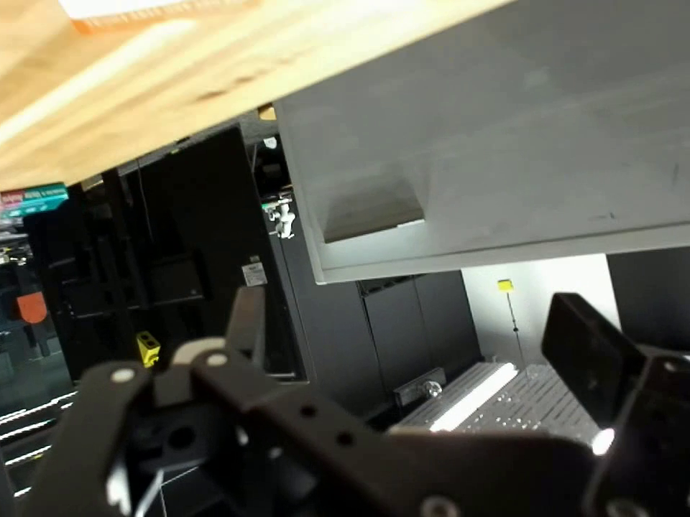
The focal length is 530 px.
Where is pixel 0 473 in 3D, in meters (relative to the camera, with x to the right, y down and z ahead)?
(-3.090, 1.934, 4.552)

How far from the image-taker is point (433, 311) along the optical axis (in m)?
7.33

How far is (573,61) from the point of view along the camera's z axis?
1.09m

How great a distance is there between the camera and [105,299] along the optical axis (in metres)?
2.03

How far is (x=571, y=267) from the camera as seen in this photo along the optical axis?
6469 mm

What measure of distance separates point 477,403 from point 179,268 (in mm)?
5262

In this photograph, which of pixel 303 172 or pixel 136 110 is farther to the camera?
pixel 303 172

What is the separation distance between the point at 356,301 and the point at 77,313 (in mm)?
4586

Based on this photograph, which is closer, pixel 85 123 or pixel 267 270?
pixel 85 123

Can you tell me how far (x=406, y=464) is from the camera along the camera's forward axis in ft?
0.26

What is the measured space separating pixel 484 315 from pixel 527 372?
1021 millimetres

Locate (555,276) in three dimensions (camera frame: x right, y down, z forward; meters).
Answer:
(2.556, 0.215, 6.622)

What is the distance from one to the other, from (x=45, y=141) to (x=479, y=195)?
96.6cm

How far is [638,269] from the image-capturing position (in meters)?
5.88

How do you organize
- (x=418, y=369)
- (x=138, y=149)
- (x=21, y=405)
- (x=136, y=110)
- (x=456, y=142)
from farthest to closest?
(x=418, y=369) > (x=21, y=405) > (x=456, y=142) > (x=138, y=149) > (x=136, y=110)

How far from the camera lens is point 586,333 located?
14.4cm

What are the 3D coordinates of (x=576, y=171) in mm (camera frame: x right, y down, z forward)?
(479, -181, 1128)

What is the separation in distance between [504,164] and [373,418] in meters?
5.93

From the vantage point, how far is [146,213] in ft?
6.25

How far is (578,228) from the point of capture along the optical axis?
1.15 m

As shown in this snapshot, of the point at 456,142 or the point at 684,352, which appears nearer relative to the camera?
the point at 456,142

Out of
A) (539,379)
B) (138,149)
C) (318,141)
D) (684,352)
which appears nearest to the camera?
(138,149)

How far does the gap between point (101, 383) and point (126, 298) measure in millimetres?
1997
